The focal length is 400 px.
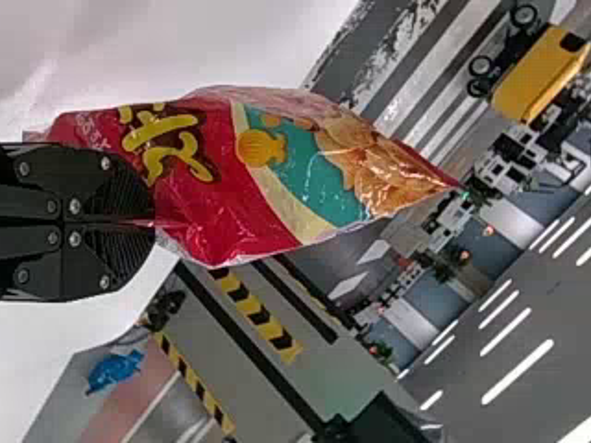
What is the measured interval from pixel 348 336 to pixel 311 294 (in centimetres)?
44.1

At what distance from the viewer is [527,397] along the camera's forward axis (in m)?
4.62

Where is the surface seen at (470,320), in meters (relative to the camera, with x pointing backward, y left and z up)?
(-11.655, -4.976, -2.832)

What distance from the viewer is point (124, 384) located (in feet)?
9.28

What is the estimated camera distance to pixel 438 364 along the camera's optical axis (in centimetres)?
1024.4

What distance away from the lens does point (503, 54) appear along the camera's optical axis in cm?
379.9

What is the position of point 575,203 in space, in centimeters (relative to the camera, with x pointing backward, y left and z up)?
(-1205.5, -821.9, 51.8)

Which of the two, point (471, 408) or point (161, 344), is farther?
point (471, 408)

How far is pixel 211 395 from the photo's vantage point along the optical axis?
241.8 centimetres

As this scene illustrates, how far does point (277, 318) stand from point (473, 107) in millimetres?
4084

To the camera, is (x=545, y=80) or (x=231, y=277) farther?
(x=545, y=80)

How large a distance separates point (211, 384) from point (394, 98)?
231.3 centimetres

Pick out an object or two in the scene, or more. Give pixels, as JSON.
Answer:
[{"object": "red bag", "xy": [224, 176]}]

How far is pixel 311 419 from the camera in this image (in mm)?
1362

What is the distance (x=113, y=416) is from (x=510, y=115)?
4342mm

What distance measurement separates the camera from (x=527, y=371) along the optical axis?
5232 millimetres

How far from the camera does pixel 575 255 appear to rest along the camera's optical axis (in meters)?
7.70
